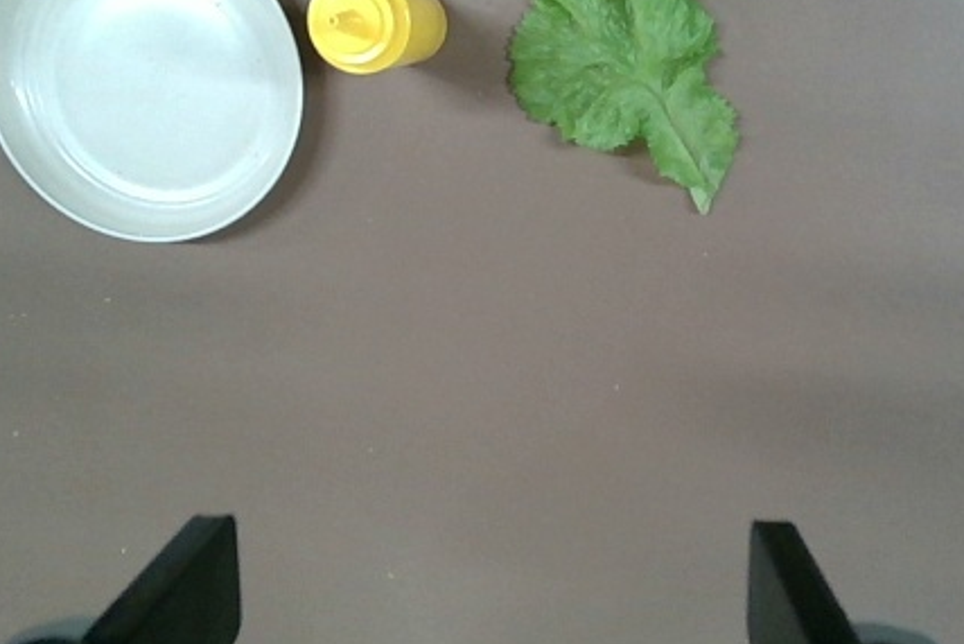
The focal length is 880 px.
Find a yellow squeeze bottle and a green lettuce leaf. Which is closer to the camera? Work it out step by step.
Yellow squeeze bottle: pixel (369, 21), depth ≈ 38.8 cm
Green lettuce leaf: pixel (610, 48), depth ≈ 52.0 cm
Comparison: 38.8 < 52.0
Closer to the camera: yellow squeeze bottle
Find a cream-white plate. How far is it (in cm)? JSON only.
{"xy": [138, 48], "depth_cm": 53.8}
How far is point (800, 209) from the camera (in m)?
0.552
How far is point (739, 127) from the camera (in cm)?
54.4
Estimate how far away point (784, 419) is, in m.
0.581
